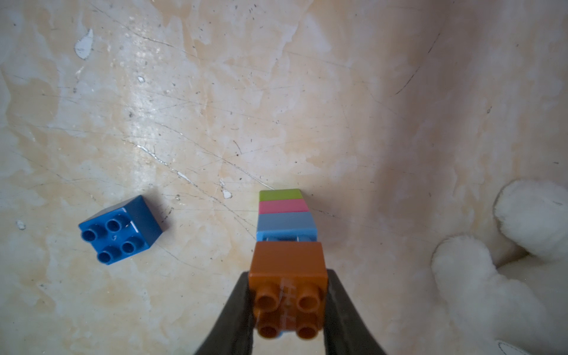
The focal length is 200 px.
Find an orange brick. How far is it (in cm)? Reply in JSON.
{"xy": [288, 272], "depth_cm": 8.1}
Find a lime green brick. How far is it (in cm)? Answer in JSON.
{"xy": [269, 195], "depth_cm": 14.7}
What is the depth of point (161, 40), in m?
0.123
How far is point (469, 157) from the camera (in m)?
0.170
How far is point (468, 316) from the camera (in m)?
0.161
